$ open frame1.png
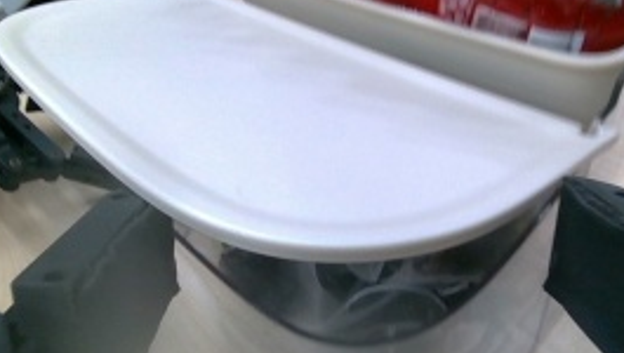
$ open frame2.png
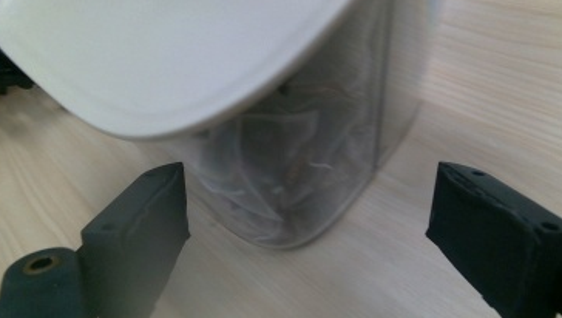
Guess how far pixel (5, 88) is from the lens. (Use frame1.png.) 0.304 meters
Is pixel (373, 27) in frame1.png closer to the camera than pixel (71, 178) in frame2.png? yes
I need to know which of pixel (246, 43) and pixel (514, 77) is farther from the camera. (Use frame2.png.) pixel (514, 77)
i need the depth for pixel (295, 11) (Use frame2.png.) 0.090 meters
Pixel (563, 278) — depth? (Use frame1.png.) 0.093 meters
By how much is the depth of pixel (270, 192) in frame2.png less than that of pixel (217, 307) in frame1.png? 0.129 meters
